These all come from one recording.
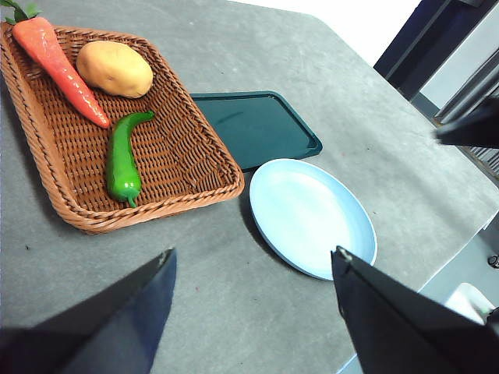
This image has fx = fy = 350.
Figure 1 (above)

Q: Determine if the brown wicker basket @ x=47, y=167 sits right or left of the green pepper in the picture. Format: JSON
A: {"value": "left"}
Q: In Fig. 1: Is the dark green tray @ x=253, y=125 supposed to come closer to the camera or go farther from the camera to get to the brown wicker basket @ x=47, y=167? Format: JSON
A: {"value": "closer"}
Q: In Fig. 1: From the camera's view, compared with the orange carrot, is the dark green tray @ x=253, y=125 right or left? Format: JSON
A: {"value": "right"}
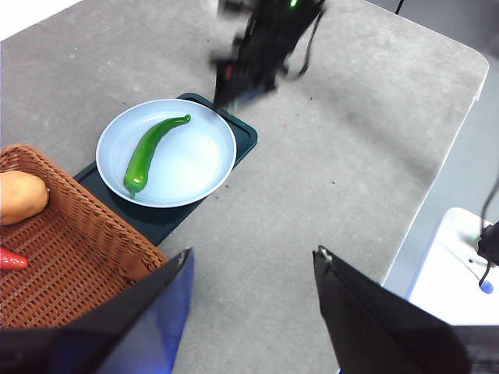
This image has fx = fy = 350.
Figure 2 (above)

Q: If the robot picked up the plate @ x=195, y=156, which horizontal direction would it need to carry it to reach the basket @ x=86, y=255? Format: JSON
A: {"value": "left"}
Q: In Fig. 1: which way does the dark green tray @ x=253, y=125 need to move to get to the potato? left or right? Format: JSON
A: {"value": "left"}
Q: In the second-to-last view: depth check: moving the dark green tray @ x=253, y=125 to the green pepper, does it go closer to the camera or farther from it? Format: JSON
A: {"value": "closer"}
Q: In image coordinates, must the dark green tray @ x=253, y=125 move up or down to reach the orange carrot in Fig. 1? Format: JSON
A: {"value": "up"}
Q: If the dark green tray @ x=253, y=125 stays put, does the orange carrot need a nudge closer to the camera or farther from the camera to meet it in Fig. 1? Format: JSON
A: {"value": "farther"}
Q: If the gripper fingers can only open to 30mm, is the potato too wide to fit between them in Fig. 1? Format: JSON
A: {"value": true}
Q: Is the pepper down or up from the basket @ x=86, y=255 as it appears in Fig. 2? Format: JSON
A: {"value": "up"}
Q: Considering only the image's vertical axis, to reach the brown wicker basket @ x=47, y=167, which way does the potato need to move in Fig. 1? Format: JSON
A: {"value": "down"}
